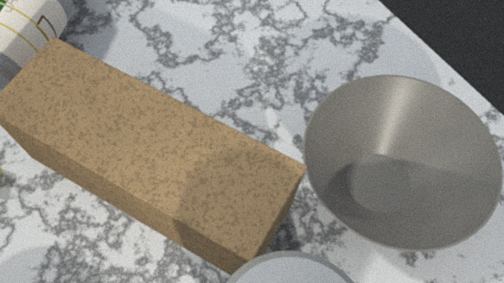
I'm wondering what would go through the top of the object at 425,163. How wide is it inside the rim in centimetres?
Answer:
13.0
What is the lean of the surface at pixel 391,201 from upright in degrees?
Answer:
90
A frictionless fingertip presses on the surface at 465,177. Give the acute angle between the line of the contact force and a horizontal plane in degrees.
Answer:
41
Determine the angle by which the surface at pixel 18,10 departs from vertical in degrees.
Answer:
59
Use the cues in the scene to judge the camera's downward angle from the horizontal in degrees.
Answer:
61
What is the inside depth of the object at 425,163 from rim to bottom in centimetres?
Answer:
4.6
